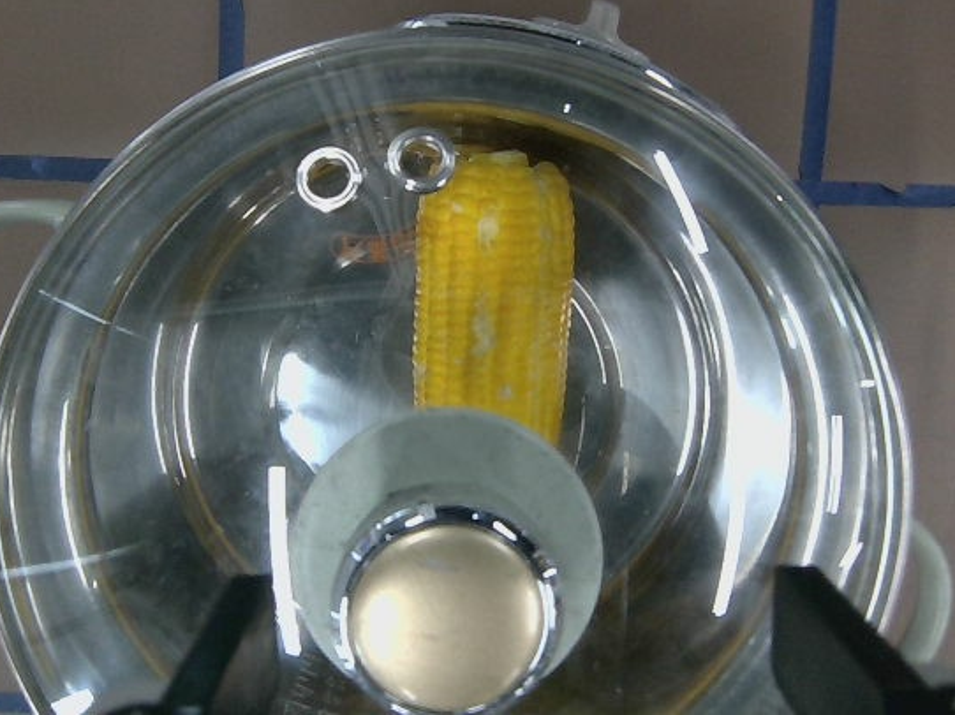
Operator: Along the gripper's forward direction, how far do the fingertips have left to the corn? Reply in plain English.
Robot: Still 9.4 centimeters.
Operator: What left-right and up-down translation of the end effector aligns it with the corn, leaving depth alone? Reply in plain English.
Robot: 0.1 centimeters left and 6.4 centimeters up.
